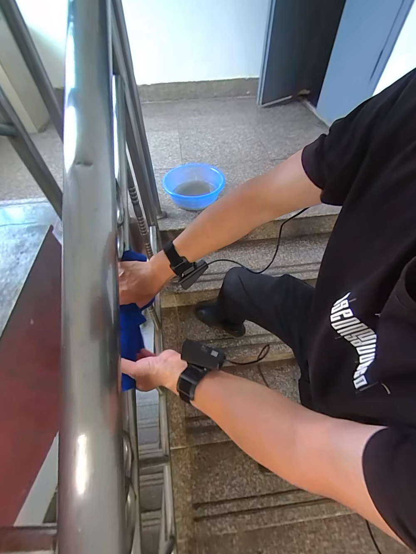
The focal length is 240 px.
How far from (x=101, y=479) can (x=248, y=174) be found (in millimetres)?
1465

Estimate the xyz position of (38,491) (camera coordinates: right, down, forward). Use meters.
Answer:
(-0.289, 0.367, 0.400)

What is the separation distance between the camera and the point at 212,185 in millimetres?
1347

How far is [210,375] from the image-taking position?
1.254 feet

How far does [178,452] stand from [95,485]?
720mm

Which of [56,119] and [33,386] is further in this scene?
[56,119]

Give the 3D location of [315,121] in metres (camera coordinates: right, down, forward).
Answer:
(0.861, -1.243, 1.875)

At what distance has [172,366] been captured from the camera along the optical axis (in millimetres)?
406

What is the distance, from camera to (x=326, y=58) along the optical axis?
5.499 ft

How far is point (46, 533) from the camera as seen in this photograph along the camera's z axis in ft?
0.907

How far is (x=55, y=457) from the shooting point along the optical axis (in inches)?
17.63

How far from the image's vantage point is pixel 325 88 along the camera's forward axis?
1.813m

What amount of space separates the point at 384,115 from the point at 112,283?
62.9 cm

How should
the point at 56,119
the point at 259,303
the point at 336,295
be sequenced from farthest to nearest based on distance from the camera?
the point at 56,119, the point at 259,303, the point at 336,295

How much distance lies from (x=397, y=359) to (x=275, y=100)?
8.376 ft

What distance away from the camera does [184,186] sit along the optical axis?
1305 mm

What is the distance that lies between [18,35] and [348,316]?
93.8cm

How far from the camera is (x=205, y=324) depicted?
3.724 feet

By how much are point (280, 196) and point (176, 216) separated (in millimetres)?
917

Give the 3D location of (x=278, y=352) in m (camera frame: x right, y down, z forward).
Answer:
(0.321, 0.346, 1.070)

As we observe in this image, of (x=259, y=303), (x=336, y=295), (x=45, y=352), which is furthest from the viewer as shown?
(x=259, y=303)

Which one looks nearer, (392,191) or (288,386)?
(392,191)

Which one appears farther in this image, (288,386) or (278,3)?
(278,3)
